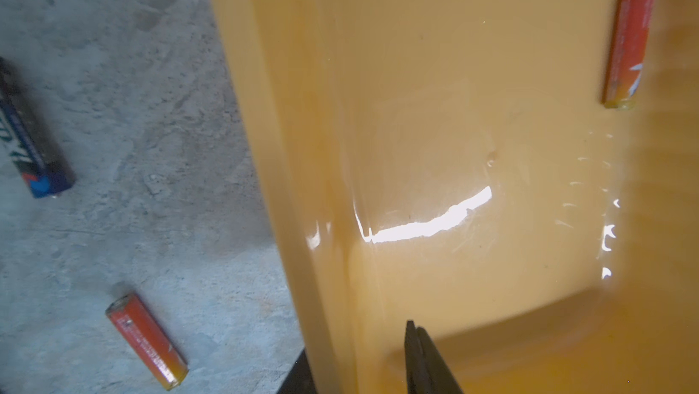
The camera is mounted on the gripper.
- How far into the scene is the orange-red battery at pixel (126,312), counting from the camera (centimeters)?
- 11.6 centimeters from the camera.
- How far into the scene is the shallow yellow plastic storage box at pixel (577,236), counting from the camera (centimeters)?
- 14.3 centimeters from the camera.
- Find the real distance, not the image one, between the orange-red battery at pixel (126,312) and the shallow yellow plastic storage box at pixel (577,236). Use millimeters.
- 206 millimeters
